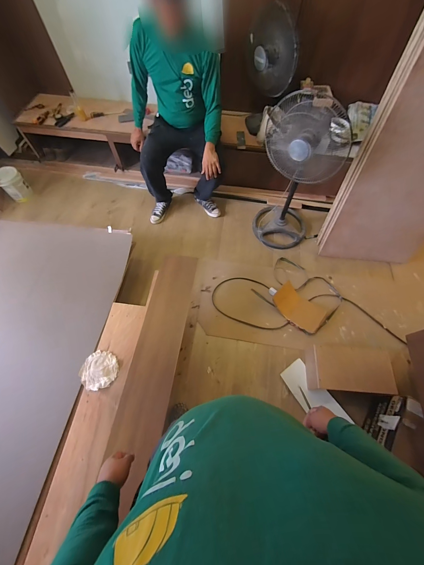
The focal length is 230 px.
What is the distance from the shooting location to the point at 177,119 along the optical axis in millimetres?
1460

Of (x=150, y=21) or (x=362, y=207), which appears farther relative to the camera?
(x=362, y=207)

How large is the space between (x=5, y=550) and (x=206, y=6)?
325.3 cm

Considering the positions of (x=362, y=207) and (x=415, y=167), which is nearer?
(x=415, y=167)

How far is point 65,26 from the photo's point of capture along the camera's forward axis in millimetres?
1702

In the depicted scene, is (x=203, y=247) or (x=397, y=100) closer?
(x=397, y=100)

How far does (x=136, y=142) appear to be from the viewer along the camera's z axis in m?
1.636

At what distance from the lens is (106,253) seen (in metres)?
1.814

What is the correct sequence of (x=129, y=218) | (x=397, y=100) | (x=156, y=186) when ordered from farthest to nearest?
1. (x=129, y=218)
2. (x=156, y=186)
3. (x=397, y=100)

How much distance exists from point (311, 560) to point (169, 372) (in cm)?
99.2

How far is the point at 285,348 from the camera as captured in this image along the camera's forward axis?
54.51 inches

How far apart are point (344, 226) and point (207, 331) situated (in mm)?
1083

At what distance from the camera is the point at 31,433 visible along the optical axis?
61.11 inches

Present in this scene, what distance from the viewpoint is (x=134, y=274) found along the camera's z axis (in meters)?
1.571

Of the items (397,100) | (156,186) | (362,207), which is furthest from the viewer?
(156,186)

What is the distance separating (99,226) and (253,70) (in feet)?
4.794

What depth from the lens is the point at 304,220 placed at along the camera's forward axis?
1789mm

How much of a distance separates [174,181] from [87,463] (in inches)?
73.17

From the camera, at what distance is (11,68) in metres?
1.579

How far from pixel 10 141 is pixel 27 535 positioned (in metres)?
2.518

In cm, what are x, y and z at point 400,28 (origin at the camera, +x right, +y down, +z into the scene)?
(98.3, -132.6, 123.4)

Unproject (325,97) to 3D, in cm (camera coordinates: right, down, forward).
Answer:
(71.3, -115.9, 148.4)

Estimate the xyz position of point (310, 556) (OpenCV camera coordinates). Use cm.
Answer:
(6.8, 18.9, 15.9)
